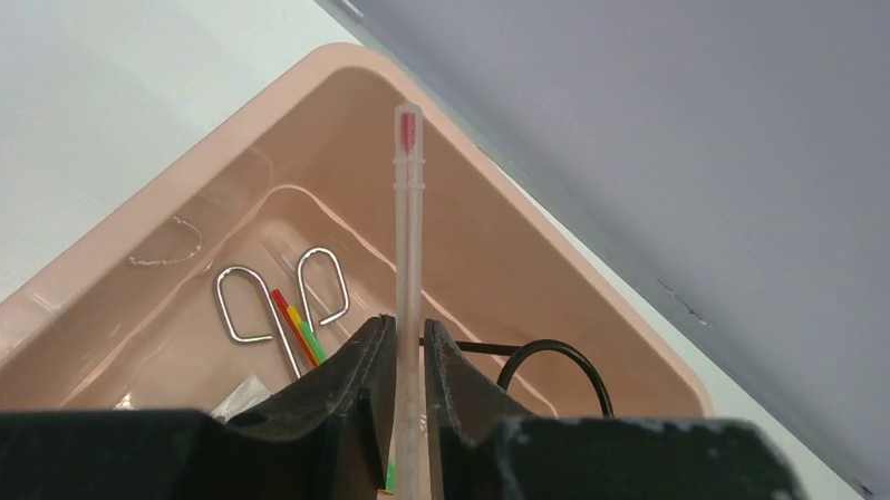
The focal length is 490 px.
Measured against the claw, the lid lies right.
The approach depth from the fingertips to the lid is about 276 mm.
